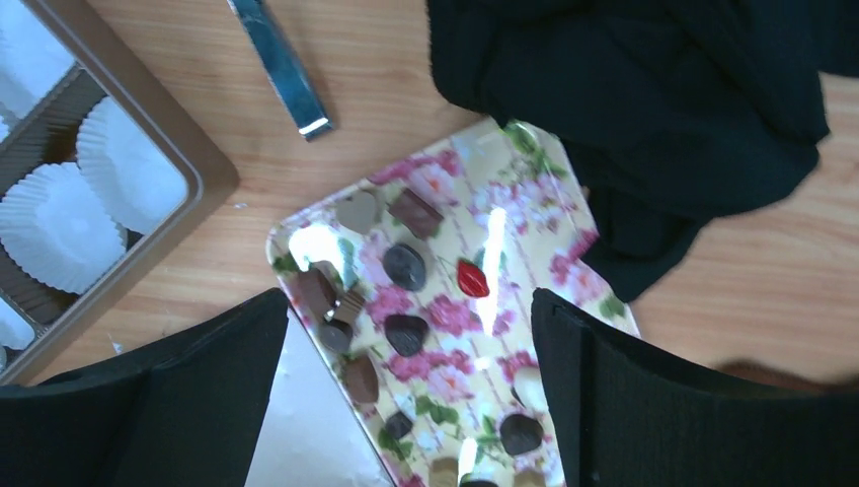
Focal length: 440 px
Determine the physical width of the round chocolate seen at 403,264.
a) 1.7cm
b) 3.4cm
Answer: b)
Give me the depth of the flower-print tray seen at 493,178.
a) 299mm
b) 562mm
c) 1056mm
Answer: a)
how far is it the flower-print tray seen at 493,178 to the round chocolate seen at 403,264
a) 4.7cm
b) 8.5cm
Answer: b)
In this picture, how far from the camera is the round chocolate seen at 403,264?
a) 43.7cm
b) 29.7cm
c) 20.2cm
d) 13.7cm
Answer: b)
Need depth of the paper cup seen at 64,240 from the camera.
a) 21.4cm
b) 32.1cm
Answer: b)
